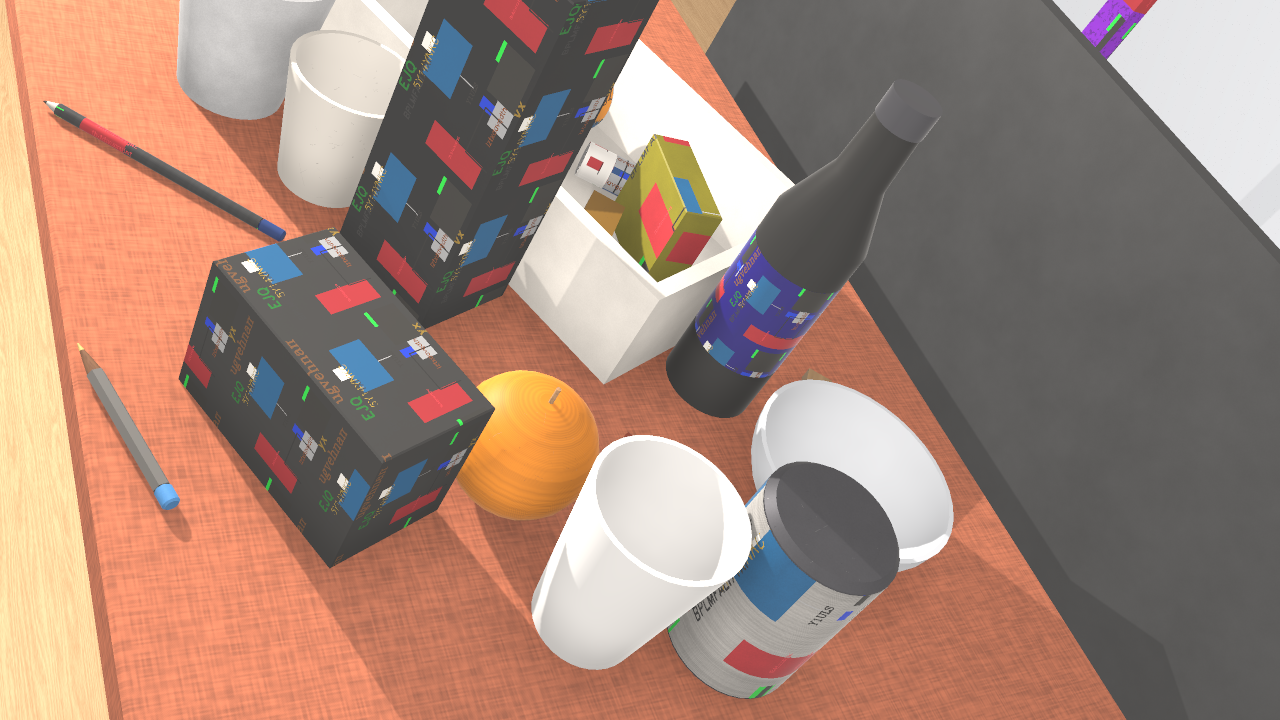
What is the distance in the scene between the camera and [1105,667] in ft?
3.05

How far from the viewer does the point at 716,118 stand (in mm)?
827

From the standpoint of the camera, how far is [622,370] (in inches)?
28.12

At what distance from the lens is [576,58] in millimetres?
564

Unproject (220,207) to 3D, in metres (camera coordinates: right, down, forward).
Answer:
(-0.235, -0.085, 0.659)

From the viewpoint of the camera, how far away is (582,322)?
2.301 feet

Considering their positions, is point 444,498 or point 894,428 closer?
point 444,498

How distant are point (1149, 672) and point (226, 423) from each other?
2.323 feet

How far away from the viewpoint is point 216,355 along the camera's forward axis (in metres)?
0.54

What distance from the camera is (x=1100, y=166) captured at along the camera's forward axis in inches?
36.61

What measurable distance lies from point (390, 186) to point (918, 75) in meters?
0.62

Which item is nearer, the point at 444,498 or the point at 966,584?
the point at 444,498

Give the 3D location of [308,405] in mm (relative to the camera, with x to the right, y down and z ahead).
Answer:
(-143, 20, 510)

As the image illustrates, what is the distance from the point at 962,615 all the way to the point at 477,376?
0.33 metres

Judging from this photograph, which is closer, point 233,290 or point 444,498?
point 233,290

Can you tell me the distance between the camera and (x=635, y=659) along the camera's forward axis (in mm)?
585

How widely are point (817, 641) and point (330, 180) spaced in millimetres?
376
